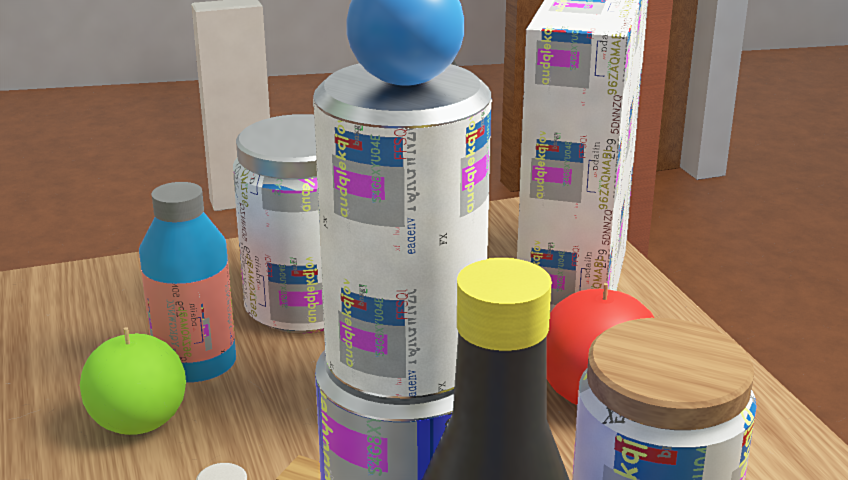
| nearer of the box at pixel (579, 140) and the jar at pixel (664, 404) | jar |
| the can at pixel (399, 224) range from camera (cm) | 41 |
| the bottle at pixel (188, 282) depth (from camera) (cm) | 69 |
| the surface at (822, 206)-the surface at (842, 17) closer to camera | surface at (822, 206) |
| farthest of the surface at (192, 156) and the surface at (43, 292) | surface at (192, 156) |
